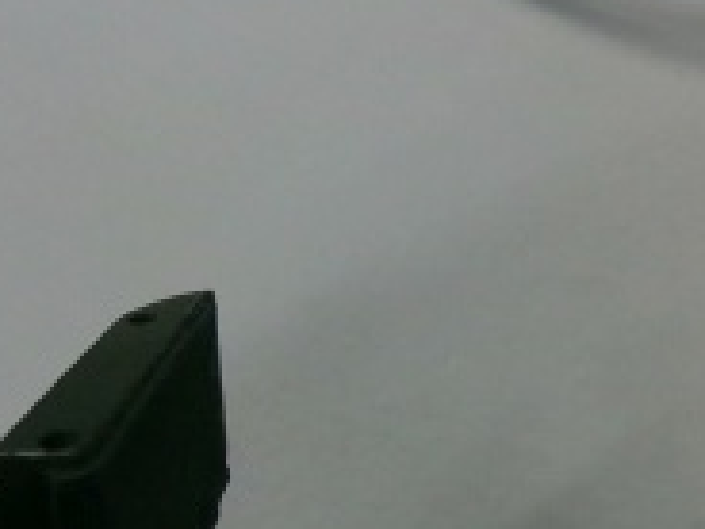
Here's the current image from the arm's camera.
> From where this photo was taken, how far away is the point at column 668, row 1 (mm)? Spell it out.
Two hundred ten millimetres
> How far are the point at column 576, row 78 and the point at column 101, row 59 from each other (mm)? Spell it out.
One hundred thirty-eight millimetres
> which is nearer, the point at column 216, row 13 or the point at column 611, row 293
The point at column 611, row 293
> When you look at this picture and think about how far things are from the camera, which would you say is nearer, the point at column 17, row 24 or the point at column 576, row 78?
The point at column 576, row 78
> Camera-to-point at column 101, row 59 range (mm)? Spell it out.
Two hundred fifty-two millimetres
